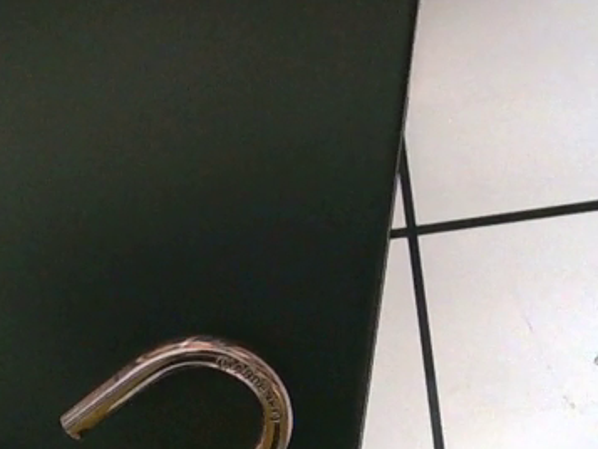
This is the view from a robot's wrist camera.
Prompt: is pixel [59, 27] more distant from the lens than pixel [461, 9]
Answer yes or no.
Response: no

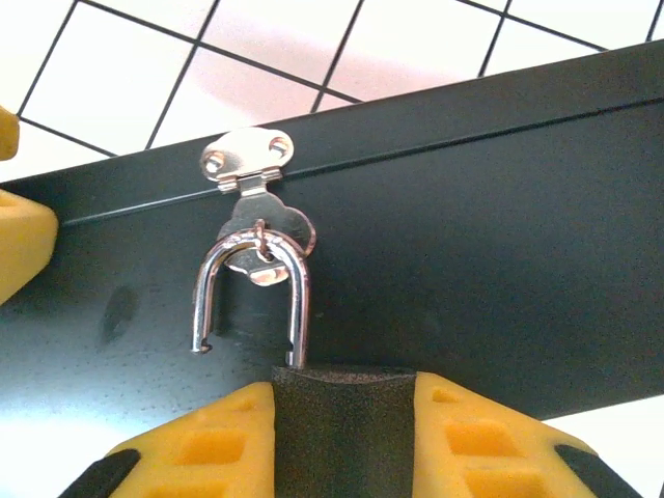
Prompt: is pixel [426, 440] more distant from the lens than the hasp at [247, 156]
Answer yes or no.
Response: no

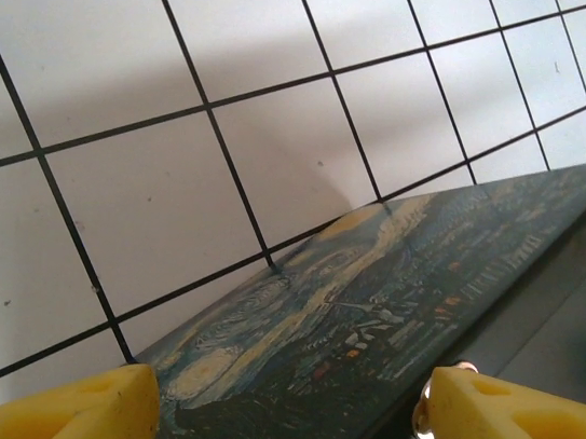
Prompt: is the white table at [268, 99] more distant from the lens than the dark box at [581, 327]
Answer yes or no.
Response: yes

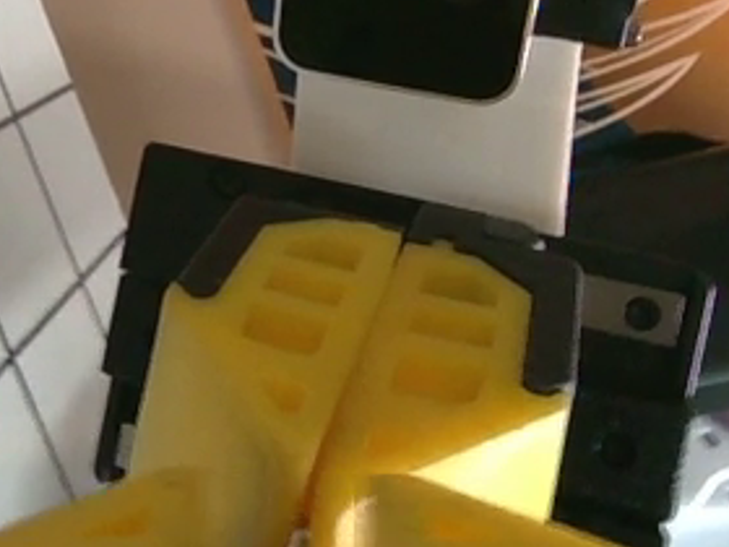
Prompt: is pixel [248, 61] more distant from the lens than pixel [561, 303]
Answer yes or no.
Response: yes

